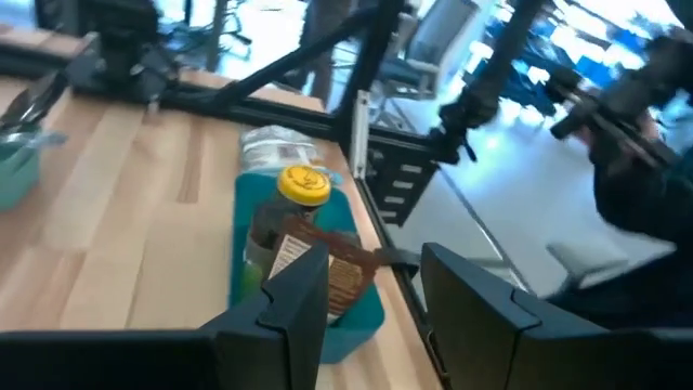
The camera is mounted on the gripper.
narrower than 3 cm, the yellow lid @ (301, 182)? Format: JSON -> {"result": false}
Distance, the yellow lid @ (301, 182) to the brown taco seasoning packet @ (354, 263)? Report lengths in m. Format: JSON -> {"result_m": 0.096}
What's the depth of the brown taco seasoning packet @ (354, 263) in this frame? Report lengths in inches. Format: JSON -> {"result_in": 10.4}
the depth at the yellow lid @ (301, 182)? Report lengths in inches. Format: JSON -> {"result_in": 12.5}
